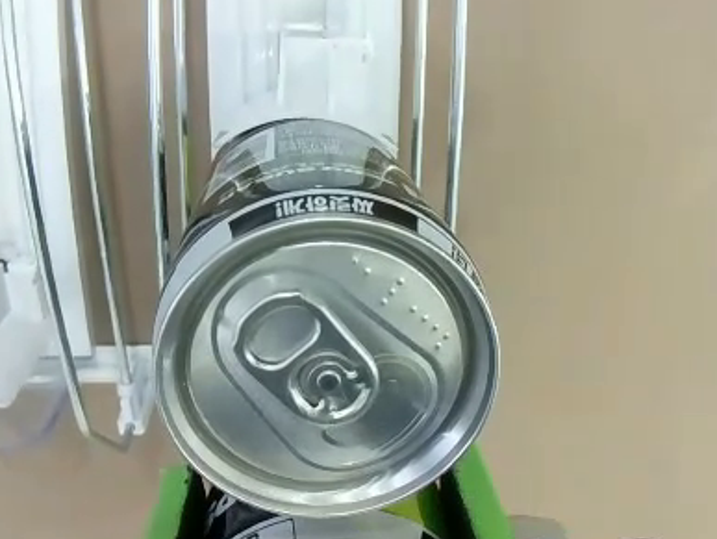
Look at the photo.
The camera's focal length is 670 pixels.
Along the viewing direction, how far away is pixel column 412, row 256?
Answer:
0.10 metres
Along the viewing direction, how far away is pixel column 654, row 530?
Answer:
0.33 metres
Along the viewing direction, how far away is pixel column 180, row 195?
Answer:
0.24 metres
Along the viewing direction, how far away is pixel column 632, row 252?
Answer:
0.27 metres
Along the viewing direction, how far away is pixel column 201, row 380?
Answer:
0.10 metres
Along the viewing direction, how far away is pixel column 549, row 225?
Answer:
0.26 metres
